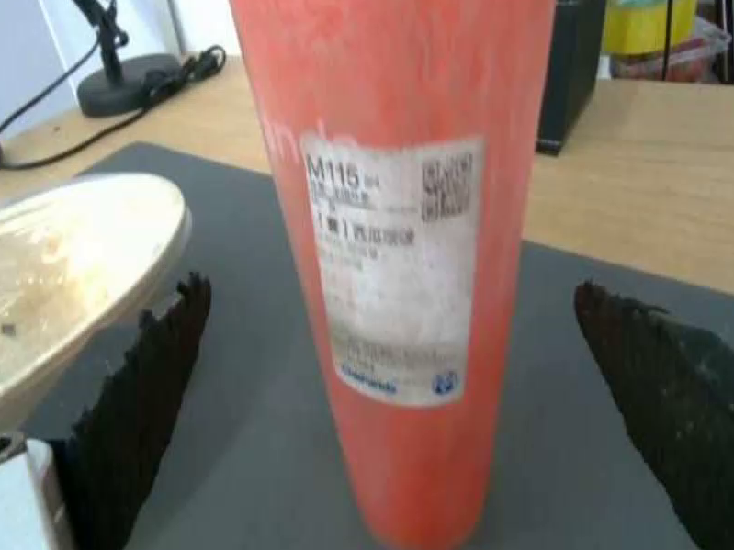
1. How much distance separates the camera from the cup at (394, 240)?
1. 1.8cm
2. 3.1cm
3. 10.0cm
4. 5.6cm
3. 10.0cm
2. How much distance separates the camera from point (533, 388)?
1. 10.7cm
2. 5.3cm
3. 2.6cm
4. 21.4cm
4. 21.4cm
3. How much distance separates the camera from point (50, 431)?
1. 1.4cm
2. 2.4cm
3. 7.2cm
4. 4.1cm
3. 7.2cm
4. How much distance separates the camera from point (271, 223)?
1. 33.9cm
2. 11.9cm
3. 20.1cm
1. 33.9cm
